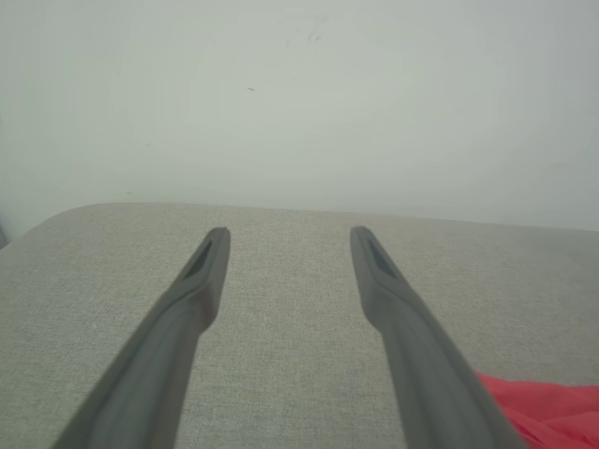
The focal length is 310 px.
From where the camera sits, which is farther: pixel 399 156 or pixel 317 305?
pixel 399 156

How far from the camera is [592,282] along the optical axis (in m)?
0.355

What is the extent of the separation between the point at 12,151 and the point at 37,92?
6.31 inches

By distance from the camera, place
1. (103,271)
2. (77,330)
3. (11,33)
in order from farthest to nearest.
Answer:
1. (11,33)
2. (103,271)
3. (77,330)

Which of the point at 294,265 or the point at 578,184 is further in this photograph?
the point at 578,184

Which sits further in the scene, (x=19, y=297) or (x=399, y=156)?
(x=399, y=156)

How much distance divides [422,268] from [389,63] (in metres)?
0.383

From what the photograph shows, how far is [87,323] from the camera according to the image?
27.0 centimetres

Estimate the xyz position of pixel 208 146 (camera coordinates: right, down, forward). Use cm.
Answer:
(-18.6, -16.0, 62.2)

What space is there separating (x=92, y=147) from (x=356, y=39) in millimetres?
567

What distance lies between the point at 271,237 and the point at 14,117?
2.057 ft

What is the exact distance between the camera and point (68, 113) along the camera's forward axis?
0.595 metres

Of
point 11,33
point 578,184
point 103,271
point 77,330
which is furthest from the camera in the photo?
point 578,184

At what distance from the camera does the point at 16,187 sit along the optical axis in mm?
680

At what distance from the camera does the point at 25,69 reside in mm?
554

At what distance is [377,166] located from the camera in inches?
24.84

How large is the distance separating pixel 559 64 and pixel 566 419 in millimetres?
614

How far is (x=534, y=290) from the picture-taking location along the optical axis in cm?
33.8

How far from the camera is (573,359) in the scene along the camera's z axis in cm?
25.9

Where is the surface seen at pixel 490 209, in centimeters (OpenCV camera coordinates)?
(42.6, -3.3, 67.7)

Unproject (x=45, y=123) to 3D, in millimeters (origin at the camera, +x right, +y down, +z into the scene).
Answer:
(-519, -206, 606)

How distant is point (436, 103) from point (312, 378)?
540mm

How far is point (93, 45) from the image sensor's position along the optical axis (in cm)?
53.2
